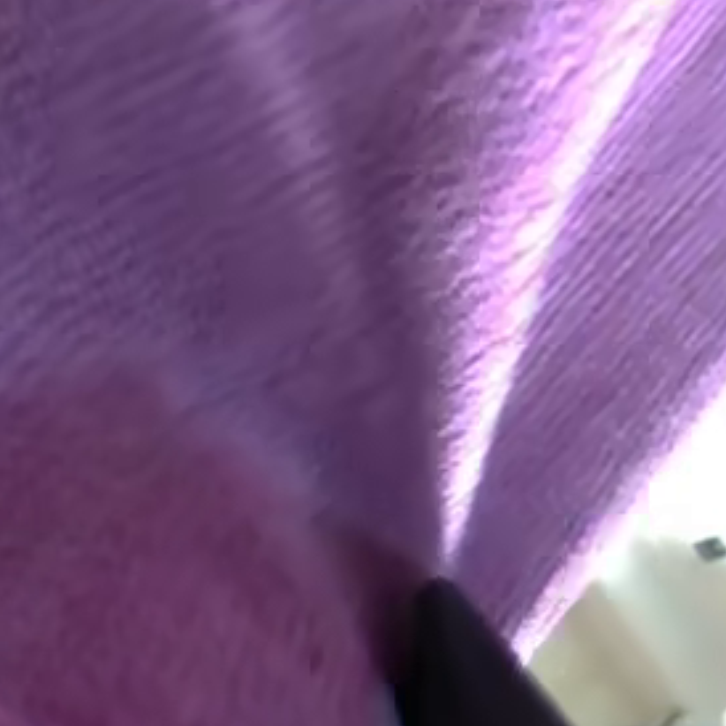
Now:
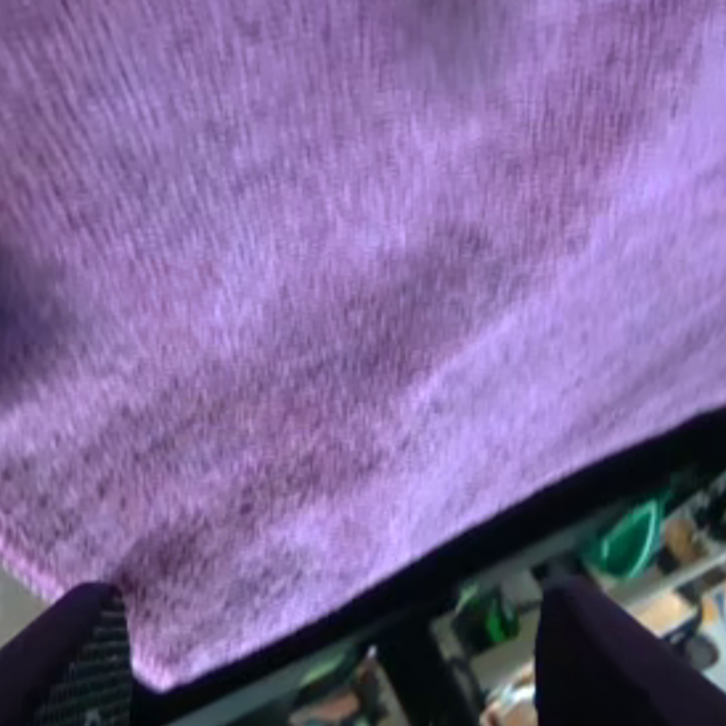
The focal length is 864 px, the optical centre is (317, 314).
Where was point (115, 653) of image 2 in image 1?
on the gripper
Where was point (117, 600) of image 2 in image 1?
on the gripper
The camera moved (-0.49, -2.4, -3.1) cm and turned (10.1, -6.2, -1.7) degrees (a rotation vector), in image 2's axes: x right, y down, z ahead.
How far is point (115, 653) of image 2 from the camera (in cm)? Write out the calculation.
Match in image 1: it moves with the camera, so can't triangulate
Depth: about 8.6 cm
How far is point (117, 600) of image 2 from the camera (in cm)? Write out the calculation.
Match in image 1: it moves with the camera, so can't triangulate
Depth: about 9.0 cm
